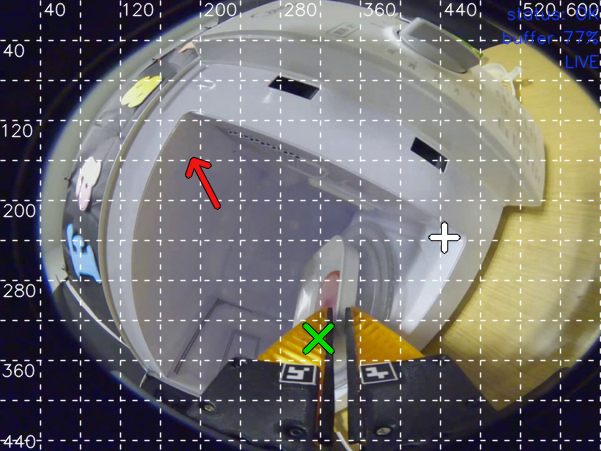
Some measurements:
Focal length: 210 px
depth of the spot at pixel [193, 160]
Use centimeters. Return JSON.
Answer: {"result_cm": 15.5}
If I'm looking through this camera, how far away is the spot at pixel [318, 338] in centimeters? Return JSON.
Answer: {"result_cm": 9.6}
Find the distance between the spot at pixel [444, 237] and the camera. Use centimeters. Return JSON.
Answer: {"result_cm": 12.2}
